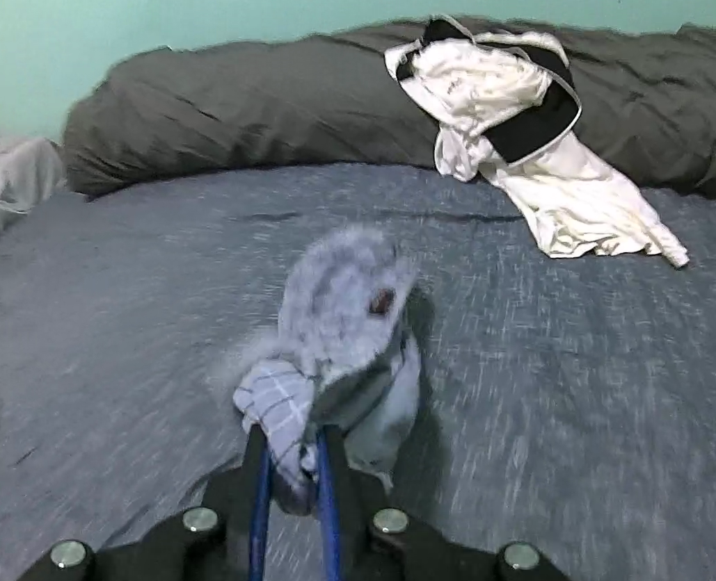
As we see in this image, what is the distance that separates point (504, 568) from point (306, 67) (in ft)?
2.036

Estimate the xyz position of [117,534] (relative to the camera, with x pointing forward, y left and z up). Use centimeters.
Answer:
(20.7, 14.6, -15.3)

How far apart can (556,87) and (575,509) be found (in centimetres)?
44.5

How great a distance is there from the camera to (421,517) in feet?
0.678

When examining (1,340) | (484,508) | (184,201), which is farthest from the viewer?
(184,201)

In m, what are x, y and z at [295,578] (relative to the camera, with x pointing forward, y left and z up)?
(0.186, 0.028, -0.149)

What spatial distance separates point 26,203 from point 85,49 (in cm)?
46.8

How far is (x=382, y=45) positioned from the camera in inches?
21.19

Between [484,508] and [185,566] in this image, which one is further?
[484,508]

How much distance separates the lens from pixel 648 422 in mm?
221

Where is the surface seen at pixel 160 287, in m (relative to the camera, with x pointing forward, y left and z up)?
(0.412, 0.202, 0.006)

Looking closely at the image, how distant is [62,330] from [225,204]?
25.5cm

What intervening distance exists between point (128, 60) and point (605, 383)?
902mm

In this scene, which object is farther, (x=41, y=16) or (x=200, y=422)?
(x=41, y=16)

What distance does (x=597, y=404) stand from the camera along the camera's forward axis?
0.240m

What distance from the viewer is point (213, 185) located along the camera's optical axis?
1.922 ft

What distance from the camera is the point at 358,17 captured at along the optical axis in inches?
28.27

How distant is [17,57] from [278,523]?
1.548 m

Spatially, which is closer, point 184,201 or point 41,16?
point 184,201

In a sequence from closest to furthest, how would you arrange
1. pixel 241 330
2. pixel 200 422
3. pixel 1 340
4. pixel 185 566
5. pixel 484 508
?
pixel 185 566, pixel 484 508, pixel 200 422, pixel 241 330, pixel 1 340

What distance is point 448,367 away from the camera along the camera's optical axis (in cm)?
28.8

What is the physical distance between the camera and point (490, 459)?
0.228 metres

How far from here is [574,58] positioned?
1.451ft
